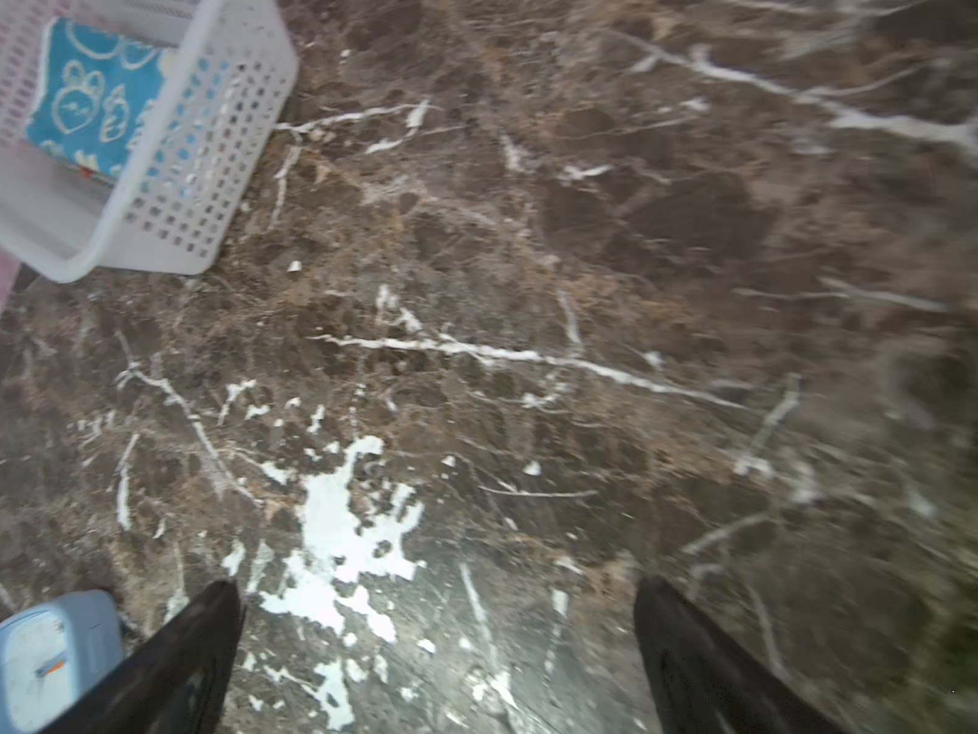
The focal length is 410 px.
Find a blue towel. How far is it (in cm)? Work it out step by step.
Location: (102, 72)
Opposite edges: (74, 164), (111, 34)
Size in pixels = √((111 - 74)² + (164 - 34)²) = 135 px
Physical size ≈ 13.1 cm
Distance from the camera = focal length · physical size / size in pixels = 410 · 13.1 / 135 = 39.8 cm
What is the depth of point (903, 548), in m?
0.186
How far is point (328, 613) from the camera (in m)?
0.277
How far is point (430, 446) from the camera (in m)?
0.269
